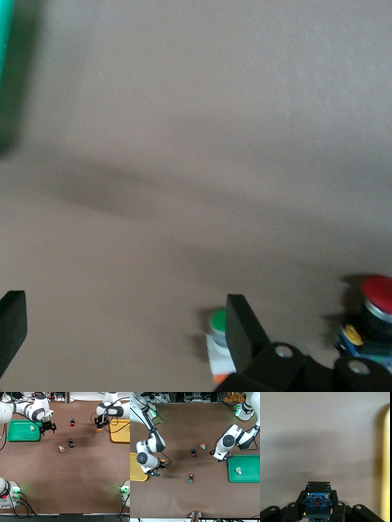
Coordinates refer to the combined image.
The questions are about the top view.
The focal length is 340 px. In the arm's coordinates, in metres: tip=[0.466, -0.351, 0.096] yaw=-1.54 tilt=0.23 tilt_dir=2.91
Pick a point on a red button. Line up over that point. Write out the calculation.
Red button: at (384, 307)
Where the gripper would land: (142, 225)
Error right in the image ≈ 0.177 m
Error up in the image ≈ -0.055 m
Image right, in the arm's axes = (cos(yaw), sin(yaw)) = (cos(-1.54), sin(-1.54)) = (0.031, -1.000)
Image up, in the arm's axes = (-sin(yaw), cos(yaw)) = (1.000, 0.031)
Move = error right × image right + error up × image up = 0.177 × (0.031, -1.000) + (-0.055) × (1.000, 0.031) = (-0.050, -0.179) m
Goal = tip + move = (0.466, -0.351) + (-0.050, -0.179) = (0.416, -0.530) m
Distance to move = √((-0.050)² + (-0.179)²) = 0.186 m
Already lined up (within 0.02 m)? 0.186 ≥ 0.02, so no
